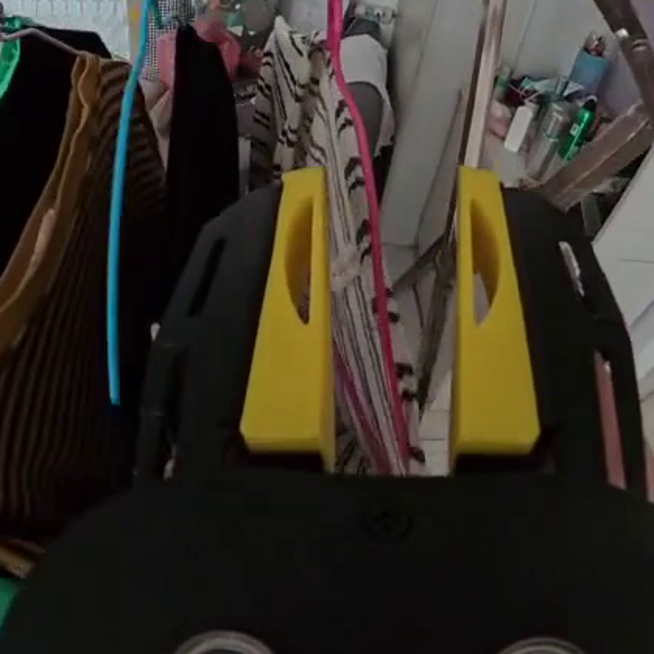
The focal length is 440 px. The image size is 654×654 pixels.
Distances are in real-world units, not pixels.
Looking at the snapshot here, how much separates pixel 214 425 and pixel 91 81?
24.9 cm

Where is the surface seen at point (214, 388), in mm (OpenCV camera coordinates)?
(-19, 11, 74)

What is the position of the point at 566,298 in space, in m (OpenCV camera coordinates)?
(0.045, -0.003, 0.077)

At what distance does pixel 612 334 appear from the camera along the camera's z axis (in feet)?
0.235

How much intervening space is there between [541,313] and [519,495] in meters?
0.036

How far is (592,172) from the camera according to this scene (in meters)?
0.288

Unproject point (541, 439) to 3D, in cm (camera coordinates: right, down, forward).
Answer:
(3.3, 2.0, 6.5)

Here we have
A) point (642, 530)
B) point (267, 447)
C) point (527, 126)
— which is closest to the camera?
point (642, 530)

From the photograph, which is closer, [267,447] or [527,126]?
[267,447]

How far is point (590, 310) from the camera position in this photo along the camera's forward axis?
0.075 meters

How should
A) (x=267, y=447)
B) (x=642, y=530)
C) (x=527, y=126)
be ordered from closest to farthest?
1. (x=642, y=530)
2. (x=267, y=447)
3. (x=527, y=126)

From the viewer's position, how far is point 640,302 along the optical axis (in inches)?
30.82

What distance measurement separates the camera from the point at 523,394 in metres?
0.068

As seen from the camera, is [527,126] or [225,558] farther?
[527,126]

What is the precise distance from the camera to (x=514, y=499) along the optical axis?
54mm

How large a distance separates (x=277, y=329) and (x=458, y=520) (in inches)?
1.74

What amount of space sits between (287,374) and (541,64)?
1.156 meters

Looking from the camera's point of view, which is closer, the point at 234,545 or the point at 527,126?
the point at 234,545

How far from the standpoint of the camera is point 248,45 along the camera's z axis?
127.5cm

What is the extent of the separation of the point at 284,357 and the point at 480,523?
0.041 meters

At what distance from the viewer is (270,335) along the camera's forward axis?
8.0cm

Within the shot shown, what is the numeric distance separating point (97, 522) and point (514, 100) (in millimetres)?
1103

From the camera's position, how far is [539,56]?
2.792 ft
